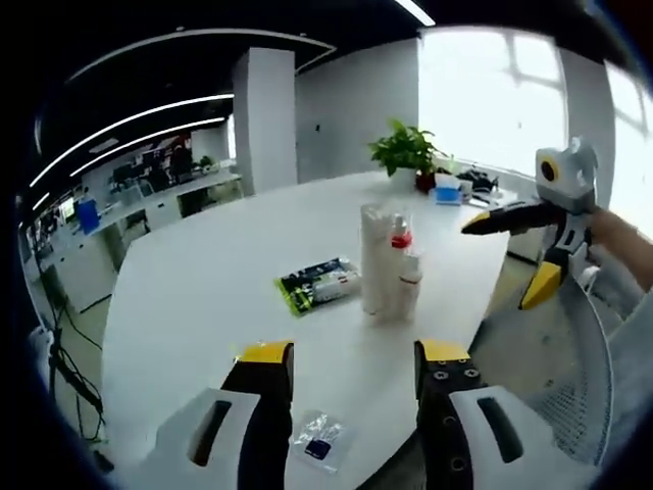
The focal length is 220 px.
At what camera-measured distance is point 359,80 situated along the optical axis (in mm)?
2192

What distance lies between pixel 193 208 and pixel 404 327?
10.113 ft

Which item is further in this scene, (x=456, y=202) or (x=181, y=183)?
(x=181, y=183)

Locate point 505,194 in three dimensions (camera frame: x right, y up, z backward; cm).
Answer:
(111.6, 40.3, -119.5)

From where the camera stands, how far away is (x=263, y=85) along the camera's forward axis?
1953mm

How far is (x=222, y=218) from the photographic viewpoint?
0.78 m

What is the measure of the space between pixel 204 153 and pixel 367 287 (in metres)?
5.57

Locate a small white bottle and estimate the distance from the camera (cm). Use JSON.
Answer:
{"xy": [410, 283], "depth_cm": 27.4}

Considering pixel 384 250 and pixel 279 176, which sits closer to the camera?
pixel 384 250

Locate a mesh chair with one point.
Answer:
(571, 388)

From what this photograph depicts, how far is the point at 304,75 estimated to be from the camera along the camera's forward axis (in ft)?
8.62

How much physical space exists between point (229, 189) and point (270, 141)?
0.91 meters

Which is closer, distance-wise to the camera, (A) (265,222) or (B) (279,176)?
(A) (265,222)

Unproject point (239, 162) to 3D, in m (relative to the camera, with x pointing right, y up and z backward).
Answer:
(-1.496, 1.216, -2.521)

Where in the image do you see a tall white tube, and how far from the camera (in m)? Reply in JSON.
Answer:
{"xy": [374, 260], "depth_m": 0.251}

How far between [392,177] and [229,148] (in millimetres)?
4885

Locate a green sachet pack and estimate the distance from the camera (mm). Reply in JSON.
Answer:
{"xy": [319, 285], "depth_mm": 354}

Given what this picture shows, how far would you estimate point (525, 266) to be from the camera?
1653 mm

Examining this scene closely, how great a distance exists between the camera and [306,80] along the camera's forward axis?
264.0 centimetres

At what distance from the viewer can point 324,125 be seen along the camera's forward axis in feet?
9.16

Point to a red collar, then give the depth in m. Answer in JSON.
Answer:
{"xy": [401, 243], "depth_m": 0.279}

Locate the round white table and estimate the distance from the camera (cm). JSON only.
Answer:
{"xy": [204, 265], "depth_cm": 46.4}

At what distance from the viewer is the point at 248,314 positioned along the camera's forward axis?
32.9 centimetres
